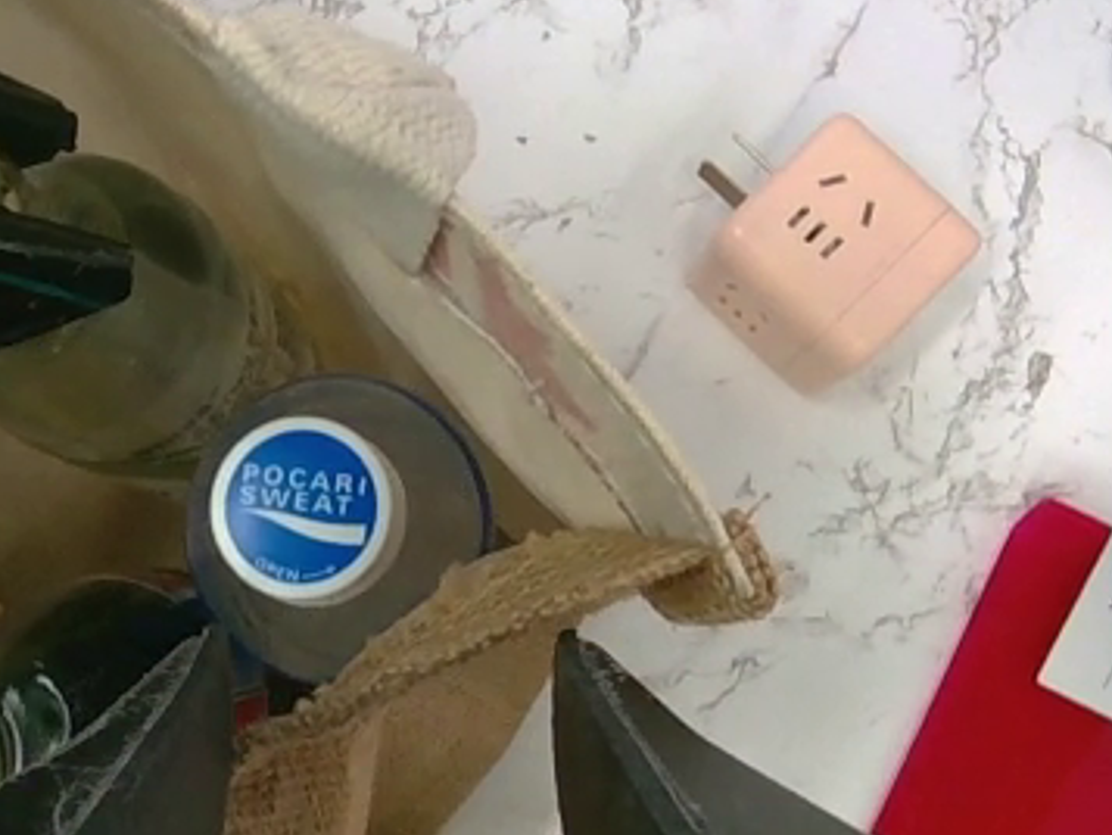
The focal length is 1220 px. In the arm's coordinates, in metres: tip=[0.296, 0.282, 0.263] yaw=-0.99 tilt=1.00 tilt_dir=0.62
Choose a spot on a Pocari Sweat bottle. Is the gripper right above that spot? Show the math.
Pocari Sweat bottle: at (337, 493)
Going straight down, the gripper lands at: (396, 664)
Offset right in the image ≈ -0.010 m
Offset up in the image ≈ 0.026 m
Image right, in the arm's axes = (cos(yaw), sin(yaw)) = (cos(-0.99), sin(-0.99)) = (0.549, -0.836)
Image up, in the arm's axes = (-sin(yaw), cos(yaw)) = (0.836, 0.549)
Move = offset right × image right + offset up × image up = -0.010 × (0.549, -0.836) + 0.026 × (0.836, 0.549) = (0.016, 0.023) m
Goal = tip + move = (0.296, 0.282) + (0.016, 0.023) = (0.312, 0.305) m
Length of the move = √(0.016² + 0.023²) = 0.028 m
Lined up (within 0.02 m)? 0.028 ≥ 0.02, so no
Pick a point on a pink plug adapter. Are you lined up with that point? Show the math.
Pink plug adapter: at (823, 260)
Going straight down, the gripper lands at: (396, 664)
Offset right in the image ≈ 0.109 m
Offset up in the image ≈ 0.111 m
Image right, in the arm's axes = (cos(yaw), sin(yaw)) = (cos(-0.99), sin(-0.99)) = (0.549, -0.836)
Image up, in the arm's axes = (-sin(yaw), cos(yaw)) = (0.836, 0.549)
Move = offset right × image right + offset up × image up = 0.109 × (0.549, -0.836) + 0.111 × (0.836, 0.549) = (0.153, -0.030) m
Goal = tip + move = (0.296, 0.282) + (0.153, -0.030) = (0.449, 0.252) m
Length of the move = √(0.153² + (-0.030)²) = 0.156 m
Lined up (within 0.02 m)? 0.156 ≥ 0.02, so no
